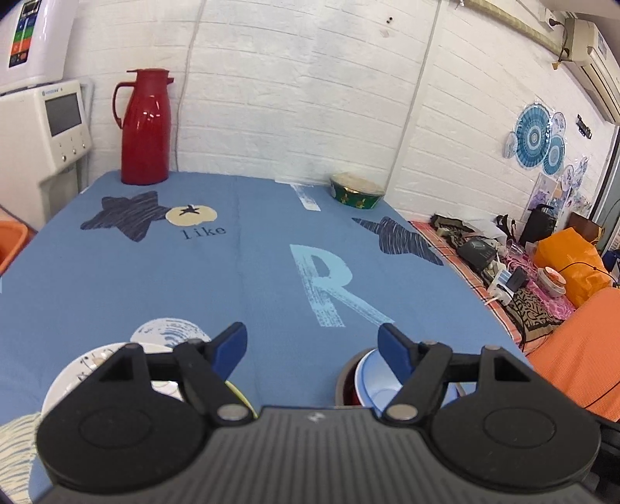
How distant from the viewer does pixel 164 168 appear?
647 mm

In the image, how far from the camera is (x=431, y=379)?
0.074m

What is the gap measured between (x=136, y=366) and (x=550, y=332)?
0.955 metres

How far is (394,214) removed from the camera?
0.814m

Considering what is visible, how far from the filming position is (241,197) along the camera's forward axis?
0.663m

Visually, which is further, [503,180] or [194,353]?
[503,180]

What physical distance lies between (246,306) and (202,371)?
297mm

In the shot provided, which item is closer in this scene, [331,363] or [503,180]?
[331,363]

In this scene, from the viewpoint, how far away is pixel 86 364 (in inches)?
7.14

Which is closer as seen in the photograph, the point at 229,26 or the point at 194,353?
the point at 194,353

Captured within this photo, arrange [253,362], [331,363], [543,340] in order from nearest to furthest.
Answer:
[253,362] < [331,363] < [543,340]

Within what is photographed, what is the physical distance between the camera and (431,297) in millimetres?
484

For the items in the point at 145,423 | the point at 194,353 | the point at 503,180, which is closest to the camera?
the point at 145,423

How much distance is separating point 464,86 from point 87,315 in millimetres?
1152

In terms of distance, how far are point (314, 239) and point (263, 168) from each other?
362mm

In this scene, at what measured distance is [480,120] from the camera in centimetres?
86.8

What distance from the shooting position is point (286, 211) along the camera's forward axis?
0.651m

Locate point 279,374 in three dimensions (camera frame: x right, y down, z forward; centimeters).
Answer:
(-4.4, 12.4, 29.0)

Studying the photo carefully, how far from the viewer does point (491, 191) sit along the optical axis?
1.065 metres

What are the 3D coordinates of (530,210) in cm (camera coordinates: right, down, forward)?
(109.2, -24.7, 119.6)

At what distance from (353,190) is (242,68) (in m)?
0.455

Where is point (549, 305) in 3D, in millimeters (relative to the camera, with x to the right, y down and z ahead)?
(792, 162, 756)

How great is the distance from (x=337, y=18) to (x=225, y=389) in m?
0.879
